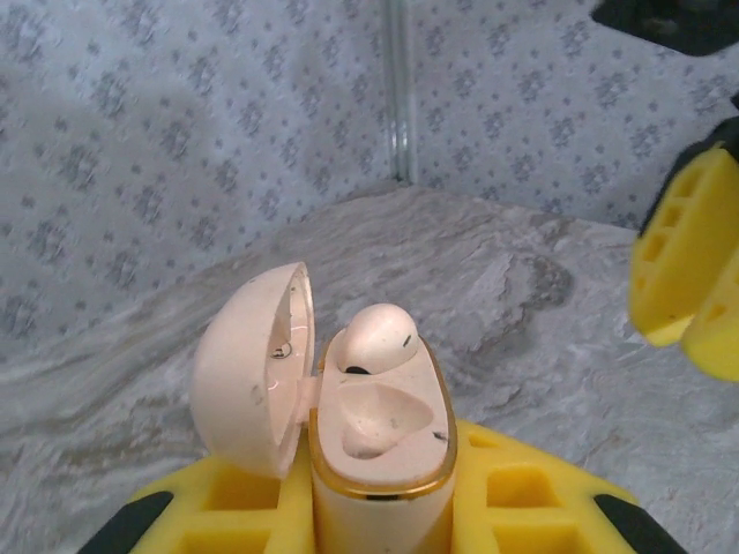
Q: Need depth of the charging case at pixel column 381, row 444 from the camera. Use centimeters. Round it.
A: around 7 cm
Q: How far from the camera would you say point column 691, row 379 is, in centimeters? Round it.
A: around 38 cm
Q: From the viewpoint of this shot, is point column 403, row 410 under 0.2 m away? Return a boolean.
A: true
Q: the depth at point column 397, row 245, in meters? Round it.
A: around 0.63 m
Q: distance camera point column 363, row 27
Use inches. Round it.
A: around 30 in
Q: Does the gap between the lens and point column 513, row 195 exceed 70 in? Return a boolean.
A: false
